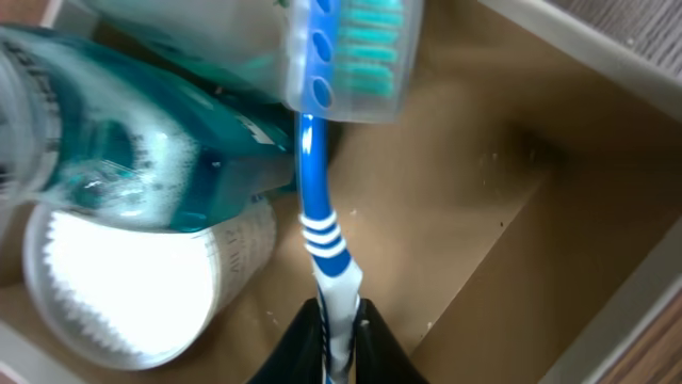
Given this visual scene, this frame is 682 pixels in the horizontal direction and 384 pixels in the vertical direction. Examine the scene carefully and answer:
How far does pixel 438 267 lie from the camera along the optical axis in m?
0.198

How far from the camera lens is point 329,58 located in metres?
0.065

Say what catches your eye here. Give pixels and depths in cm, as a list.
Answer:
- round white jar (117, 283): 13.9 cm
- teal bottle (160, 139): 7.9 cm
- blue-and-white toothbrush (315, 192): 7.6 cm

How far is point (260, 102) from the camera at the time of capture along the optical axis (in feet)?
0.469

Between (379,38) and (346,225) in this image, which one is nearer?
(379,38)

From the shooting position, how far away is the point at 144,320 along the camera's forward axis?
0.457 feet

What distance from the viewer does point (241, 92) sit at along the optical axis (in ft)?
0.440

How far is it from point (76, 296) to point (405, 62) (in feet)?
0.518

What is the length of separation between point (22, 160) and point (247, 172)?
52 millimetres

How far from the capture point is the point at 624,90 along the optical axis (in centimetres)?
9.3

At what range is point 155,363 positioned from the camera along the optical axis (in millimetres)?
139

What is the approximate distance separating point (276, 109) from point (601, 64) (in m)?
0.116

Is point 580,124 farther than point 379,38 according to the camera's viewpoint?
Yes

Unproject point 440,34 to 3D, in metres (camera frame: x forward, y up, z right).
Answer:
(0.130, 0.060, 0.038)

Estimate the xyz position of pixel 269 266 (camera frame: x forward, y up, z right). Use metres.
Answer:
(0.216, -0.045, -0.045)

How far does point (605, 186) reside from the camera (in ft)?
0.452

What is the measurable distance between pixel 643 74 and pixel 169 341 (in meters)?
0.180

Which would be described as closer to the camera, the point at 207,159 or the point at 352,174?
the point at 207,159
